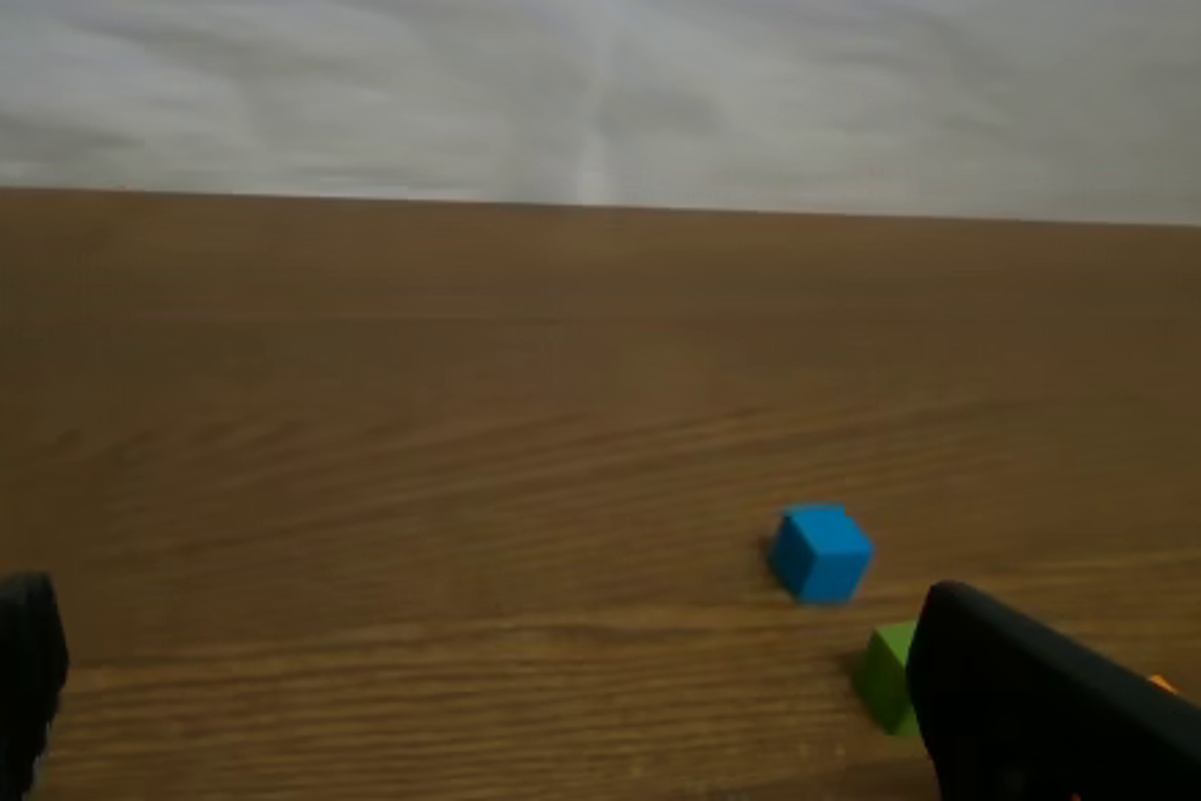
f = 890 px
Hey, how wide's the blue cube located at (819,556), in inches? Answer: 1.5in
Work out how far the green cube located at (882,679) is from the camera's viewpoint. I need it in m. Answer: 0.307m
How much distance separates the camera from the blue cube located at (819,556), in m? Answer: 0.341m
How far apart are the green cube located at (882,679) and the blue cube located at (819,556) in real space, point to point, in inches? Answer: 1.9in
